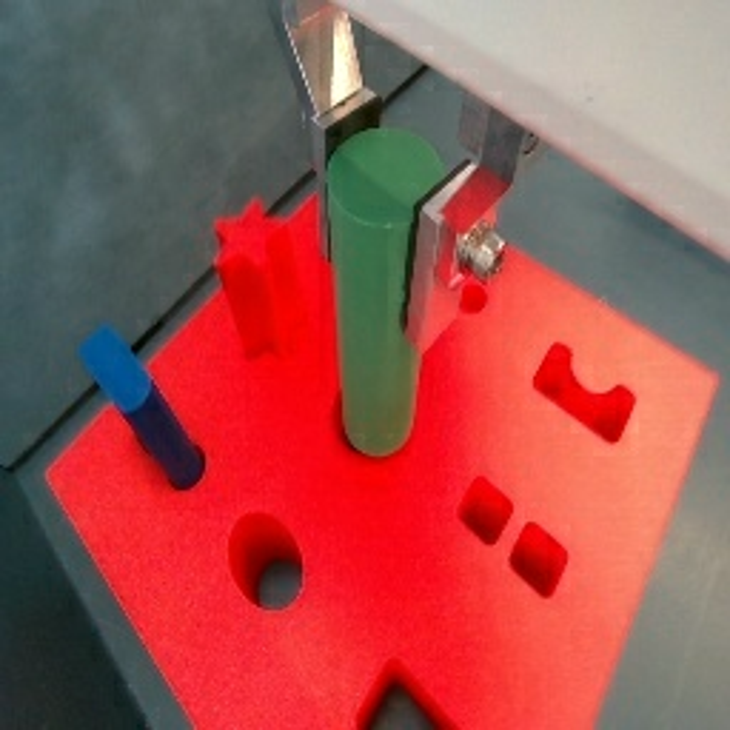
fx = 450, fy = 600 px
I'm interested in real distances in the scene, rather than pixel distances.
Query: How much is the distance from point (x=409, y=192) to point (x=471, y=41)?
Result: roughly 52mm
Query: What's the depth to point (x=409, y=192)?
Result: I'd say 123mm.
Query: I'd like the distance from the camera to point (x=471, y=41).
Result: That's 71mm.
